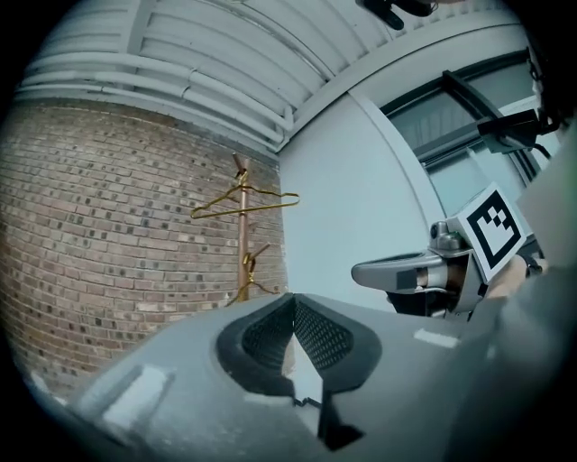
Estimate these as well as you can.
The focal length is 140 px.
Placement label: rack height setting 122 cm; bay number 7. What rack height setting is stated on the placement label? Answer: 122 cm
Pick the nearer of point (212, 296) and the slim wooden coat rack at pixel (243, 257). Tell me briefly. Answer: The slim wooden coat rack at pixel (243, 257), it seems.
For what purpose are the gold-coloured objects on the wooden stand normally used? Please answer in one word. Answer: Hanging
How far from the camera would you say point (333, 115) is? Answer in a sentence. Answer: The camera is 1007 mm from point (333, 115).
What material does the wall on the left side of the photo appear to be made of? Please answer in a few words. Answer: Brick, with pale mortar
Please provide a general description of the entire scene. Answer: A wide-angle view looks past the dark, textured jaws of a gripper toward the corner of a room. A wooden stand holding gold-coloured hangers is positioned near a brick wall and a pale, plain wall. On the right, there are a second gripper-like device bearing a black-and-white square marker and a dark-framed window.
Roughly how far is the slim wooden coat rack at pixel (243, 257) from point (376, 286) in the actual scene? Tell me briefly. Answer: About 348 mm apart.
